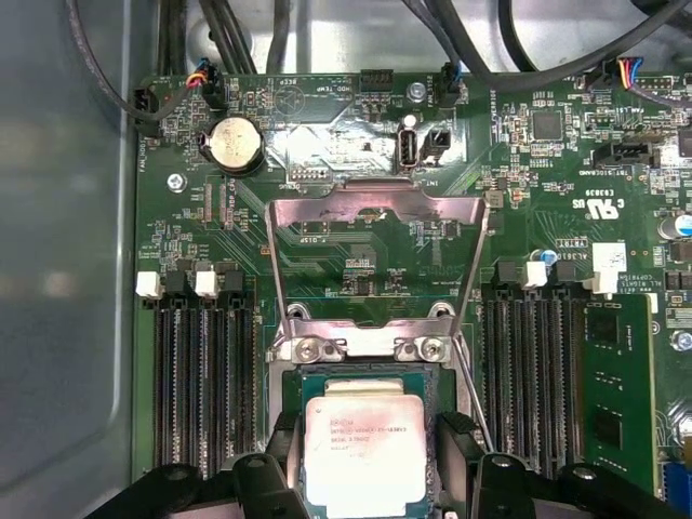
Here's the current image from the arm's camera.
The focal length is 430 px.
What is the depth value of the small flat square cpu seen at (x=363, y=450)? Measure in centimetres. Somewhere near 15.3cm.
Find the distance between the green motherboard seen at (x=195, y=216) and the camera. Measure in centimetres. That's 16.7cm.
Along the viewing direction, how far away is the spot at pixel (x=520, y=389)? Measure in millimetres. I'd estimate 160mm.
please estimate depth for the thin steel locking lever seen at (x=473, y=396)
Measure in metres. Looks like 0.161m.
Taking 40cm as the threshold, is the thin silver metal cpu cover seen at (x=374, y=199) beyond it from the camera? no
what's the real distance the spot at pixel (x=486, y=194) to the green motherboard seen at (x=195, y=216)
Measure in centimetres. Somewhere around 11.3cm.
